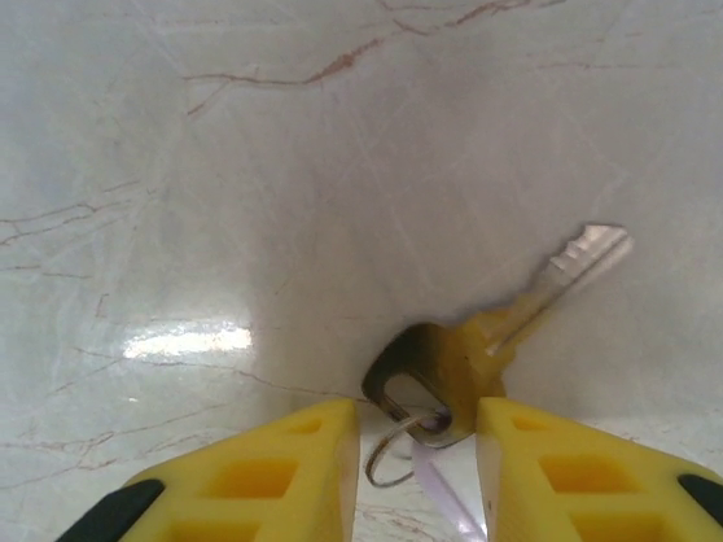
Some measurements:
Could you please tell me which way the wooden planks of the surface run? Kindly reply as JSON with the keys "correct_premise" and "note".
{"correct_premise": false, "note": "The surface isn't made of wooden planks; it looks like smooth, veined marble."}
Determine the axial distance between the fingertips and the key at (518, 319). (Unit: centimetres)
0.7
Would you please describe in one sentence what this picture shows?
A key with a metal ring through its head lies on a flat surface, close to the two jaws of a gripper.
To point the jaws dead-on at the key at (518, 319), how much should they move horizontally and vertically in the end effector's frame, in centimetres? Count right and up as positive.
[1.8, 1.9]
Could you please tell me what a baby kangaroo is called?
A joey
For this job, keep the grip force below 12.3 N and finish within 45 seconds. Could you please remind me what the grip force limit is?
Below 12.3 N
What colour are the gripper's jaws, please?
The gripper's jaws are yellow.
